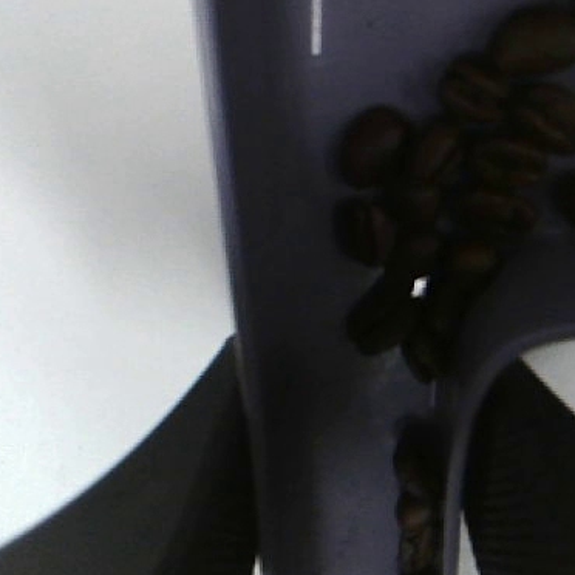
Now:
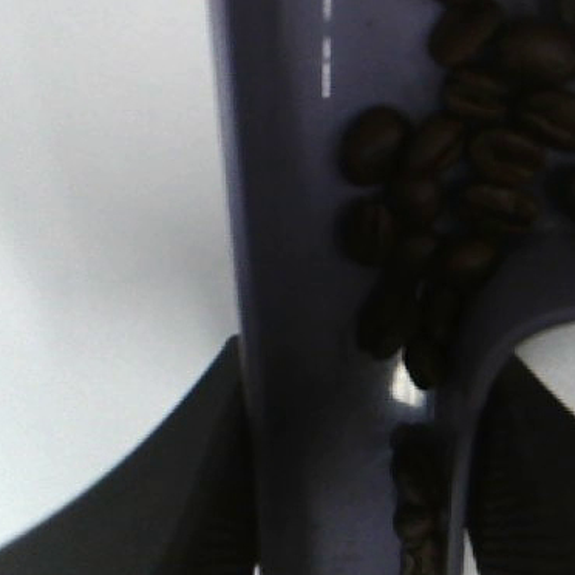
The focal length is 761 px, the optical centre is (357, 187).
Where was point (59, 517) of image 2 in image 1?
on the gripper
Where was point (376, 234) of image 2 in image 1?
moved
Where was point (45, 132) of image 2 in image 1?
out of view
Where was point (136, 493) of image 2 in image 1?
on the gripper
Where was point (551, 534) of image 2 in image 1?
on the gripper
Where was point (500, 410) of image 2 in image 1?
on the gripper
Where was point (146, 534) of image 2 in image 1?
on the gripper
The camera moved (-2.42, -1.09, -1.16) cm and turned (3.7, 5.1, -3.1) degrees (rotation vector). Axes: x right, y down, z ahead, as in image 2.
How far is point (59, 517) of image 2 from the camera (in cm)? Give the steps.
Same point in image 1: it moves with the camera, so can't triangulate
Depth by eye ≈ 7.2 cm
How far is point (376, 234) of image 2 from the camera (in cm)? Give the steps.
Same point in image 1: it moved, so can't triangulate
Depth by eye ≈ 13.6 cm
